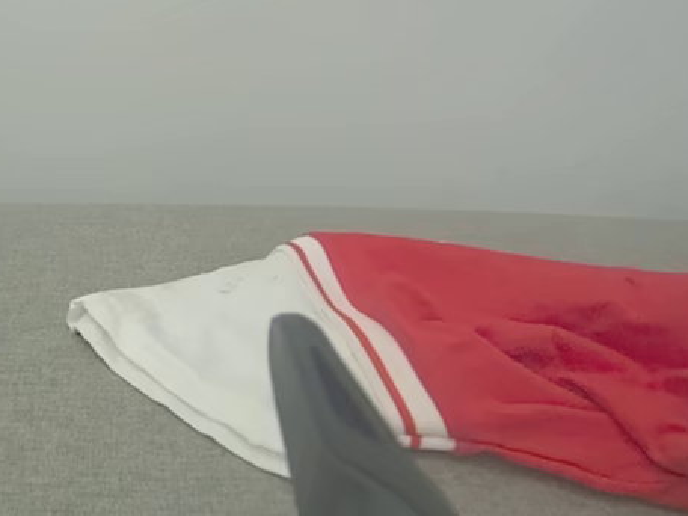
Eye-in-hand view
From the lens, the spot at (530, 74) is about 67.5 centimetres away.
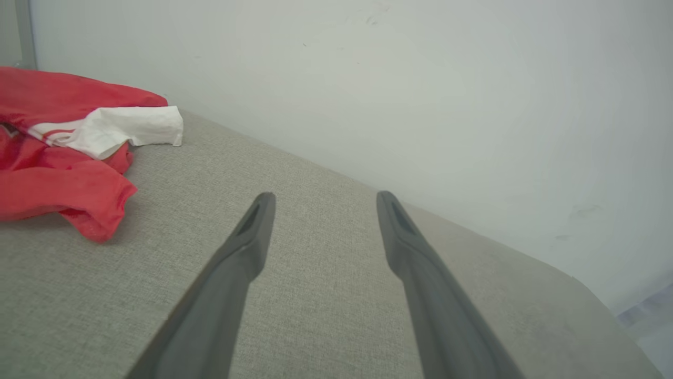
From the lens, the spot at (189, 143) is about 36.7 centimetres away.
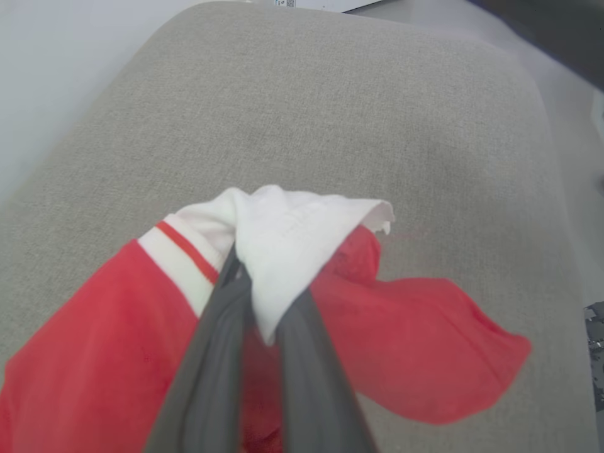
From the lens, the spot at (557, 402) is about 21.2 centimetres away.
